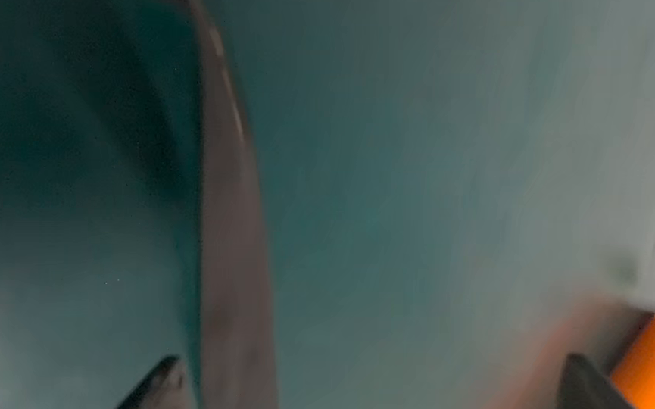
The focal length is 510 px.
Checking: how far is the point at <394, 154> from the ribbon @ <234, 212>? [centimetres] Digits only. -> 5.2
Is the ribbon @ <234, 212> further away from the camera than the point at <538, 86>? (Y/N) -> N
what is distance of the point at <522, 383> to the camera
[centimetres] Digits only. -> 30.7
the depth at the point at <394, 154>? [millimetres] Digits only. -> 153
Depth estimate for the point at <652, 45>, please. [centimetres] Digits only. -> 22.8
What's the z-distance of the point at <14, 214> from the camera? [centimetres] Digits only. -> 10.0
